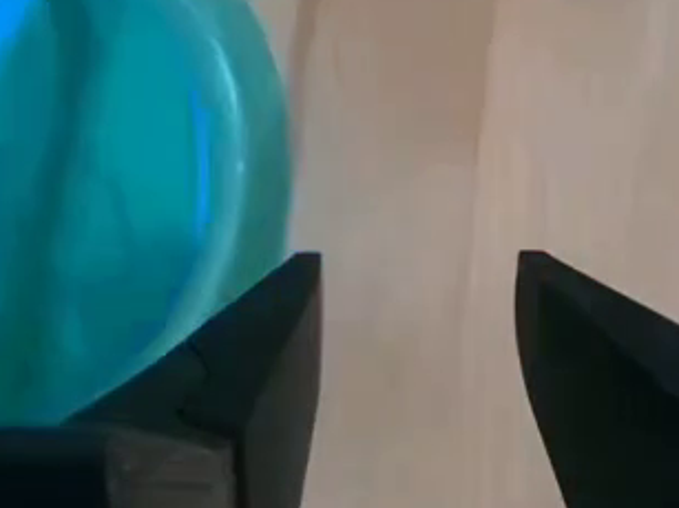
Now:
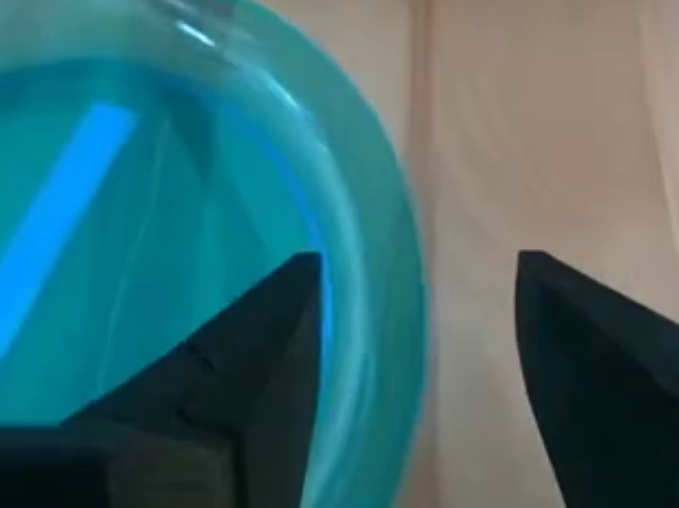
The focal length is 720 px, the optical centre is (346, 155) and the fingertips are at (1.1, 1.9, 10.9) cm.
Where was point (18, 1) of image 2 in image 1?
out of view
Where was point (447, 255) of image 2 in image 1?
[306, 167]
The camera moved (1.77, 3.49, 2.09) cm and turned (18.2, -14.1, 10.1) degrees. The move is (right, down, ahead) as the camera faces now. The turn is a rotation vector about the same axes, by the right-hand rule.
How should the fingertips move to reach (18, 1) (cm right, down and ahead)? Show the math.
Same point in image 1: out of view, so can't triangulate
Estimated depth ≈ 17.0 cm
Right of the camera = (x − centre x) × depth / focal length = (18 − 346) × 17.0 / 720 = -7.7 cm
Down from the camera = (y − centre y) × depth / focal length = (1 − 155) × 17.0 / 720 = -3.6 cm
From the fingertips = (right, down, depth) − fingertips = (-7.7, -3.6, 17.0) − (1.1, 1.9, 10.9) = (-8.8, -5.5, 6.1) cm
Between the fingers? no
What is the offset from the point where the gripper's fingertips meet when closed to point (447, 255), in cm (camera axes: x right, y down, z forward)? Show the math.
Same point in image 1: (306, 167)
Lens distortion: small
Without the rotation = (306, 167) rotated by (-18.2, 14.1, -10.1) degrees = (513, 398)
Parallax in y = 398 − 255 = 143 px
Pixels from centre = 398 − 155 = 243 px
Depth = (focal length × move down − pixels from centre × move ahead) / parallax = (720 × 3.49 − 243 × 2.09) / 143 = (2512.8 − 507.87) / 143 = 2004.93 / 143 = 14.0 cm
Right of the camera = (x − centre x) × depth / focal length = (447 − 346) × 14.0 / 720 = 2.0 cm
Down from the camera = (y − centre y) × depth / focal length = (255 − 155) × 14.0 / 720 = 1.9 cm
From the fingertips = (right, down, depth) − fingertips = (2.0, 1.9, 14.0) − (1.1, 1.9, 10.9) = (0.9, 0.0, 3.1) cm
Between the fingers? no
